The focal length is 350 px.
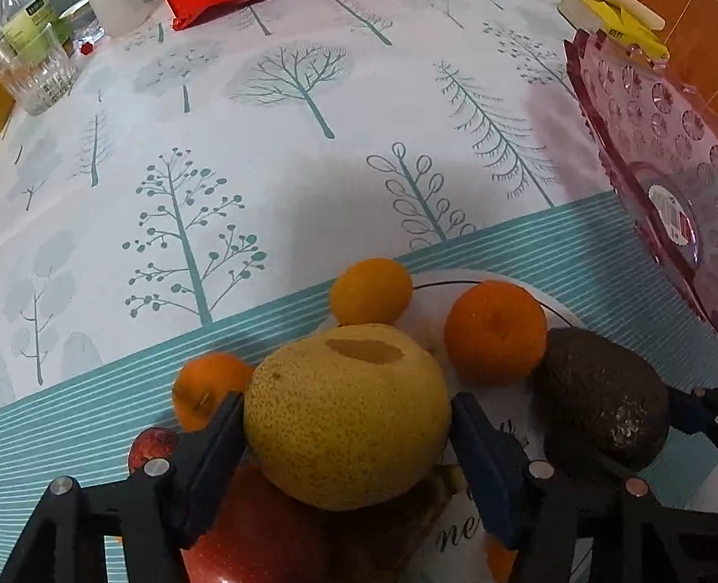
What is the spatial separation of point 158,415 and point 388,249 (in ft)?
0.467

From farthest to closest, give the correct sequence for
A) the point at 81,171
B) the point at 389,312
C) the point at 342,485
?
the point at 81,171
the point at 389,312
the point at 342,485

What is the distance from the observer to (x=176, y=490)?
6.3 cm

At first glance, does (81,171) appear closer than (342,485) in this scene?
No

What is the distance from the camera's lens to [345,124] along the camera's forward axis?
0.672 ft

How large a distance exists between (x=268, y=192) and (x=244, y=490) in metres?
0.150

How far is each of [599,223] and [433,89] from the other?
0.146 meters

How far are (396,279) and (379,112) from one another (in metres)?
0.128

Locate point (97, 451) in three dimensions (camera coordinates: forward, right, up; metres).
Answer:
(0.136, -0.139, -0.084)

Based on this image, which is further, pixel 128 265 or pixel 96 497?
pixel 128 265

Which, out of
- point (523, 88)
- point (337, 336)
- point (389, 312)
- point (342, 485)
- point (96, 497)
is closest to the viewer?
point (96, 497)

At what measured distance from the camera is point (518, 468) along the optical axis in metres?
0.073

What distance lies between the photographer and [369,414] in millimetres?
87

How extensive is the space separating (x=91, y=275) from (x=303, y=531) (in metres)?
0.184

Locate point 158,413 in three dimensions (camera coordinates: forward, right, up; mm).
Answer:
(146, -98, -59)

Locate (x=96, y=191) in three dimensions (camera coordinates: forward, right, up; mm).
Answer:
(188, -180, 72)

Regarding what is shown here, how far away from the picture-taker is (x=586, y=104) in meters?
0.134

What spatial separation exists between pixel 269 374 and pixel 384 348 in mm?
39

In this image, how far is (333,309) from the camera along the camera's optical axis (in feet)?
0.478

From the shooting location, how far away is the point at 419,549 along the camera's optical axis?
129 millimetres

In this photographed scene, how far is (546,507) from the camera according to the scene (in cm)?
5.8

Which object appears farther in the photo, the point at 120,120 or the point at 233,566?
the point at 120,120

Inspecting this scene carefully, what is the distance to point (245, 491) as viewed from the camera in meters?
0.096
